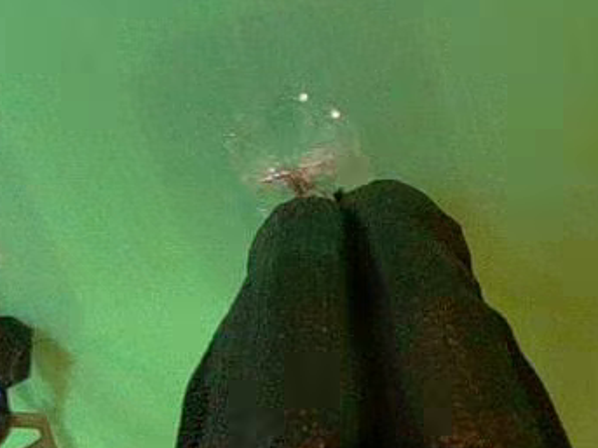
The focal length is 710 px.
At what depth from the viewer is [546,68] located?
0.097 metres

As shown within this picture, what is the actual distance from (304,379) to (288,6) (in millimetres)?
63

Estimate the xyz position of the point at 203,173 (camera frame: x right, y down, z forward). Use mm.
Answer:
(-17, -9, 125)

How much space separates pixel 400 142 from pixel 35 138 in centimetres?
7.2

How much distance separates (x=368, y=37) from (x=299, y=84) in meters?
0.014

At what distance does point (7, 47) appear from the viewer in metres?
0.128

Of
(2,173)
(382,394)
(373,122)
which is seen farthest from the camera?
(2,173)

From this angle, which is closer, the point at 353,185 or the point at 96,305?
the point at 353,185

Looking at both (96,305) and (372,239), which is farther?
(96,305)

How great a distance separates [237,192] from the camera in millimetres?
125

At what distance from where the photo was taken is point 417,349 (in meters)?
0.067

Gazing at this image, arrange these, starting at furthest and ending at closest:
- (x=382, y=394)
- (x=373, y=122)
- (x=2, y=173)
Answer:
(x=2, y=173), (x=373, y=122), (x=382, y=394)

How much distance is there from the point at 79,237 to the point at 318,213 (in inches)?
2.68

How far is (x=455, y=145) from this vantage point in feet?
0.351

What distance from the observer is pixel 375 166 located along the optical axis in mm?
113

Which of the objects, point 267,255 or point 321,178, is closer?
point 267,255

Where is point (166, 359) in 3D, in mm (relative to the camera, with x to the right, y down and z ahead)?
(-28, 28, 149)

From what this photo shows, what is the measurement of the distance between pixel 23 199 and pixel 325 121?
0.228ft

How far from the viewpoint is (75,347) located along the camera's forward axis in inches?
6.24

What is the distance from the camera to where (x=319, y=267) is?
0.253 feet

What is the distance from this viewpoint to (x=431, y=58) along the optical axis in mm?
102

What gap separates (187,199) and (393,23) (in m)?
0.051

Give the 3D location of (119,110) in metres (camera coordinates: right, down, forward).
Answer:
(-0.033, -0.021, 0.126)
